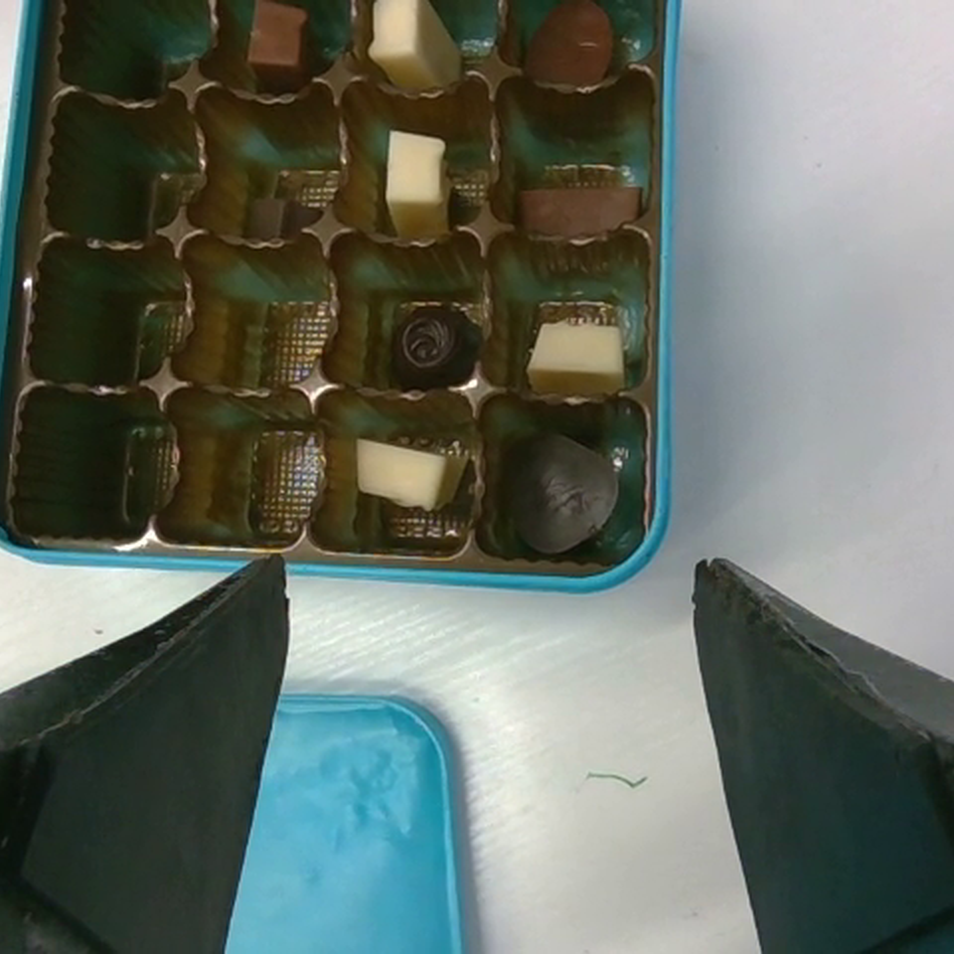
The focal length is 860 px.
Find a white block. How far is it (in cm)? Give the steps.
Pixel: (416, 54)
Edge pixels: (370, 44), (454, 44)
Apparent span = 454 - 370 = 84 px
Real span ≈ 2.5 cm
Distance from the camera = focal length × real span / apparent span = 860 × 2.5 / 84 = 25.6 cm
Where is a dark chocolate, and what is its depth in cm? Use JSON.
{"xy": [434, 358], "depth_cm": 25.0}
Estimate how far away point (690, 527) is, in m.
0.25
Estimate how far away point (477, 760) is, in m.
0.26
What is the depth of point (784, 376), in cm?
25.4
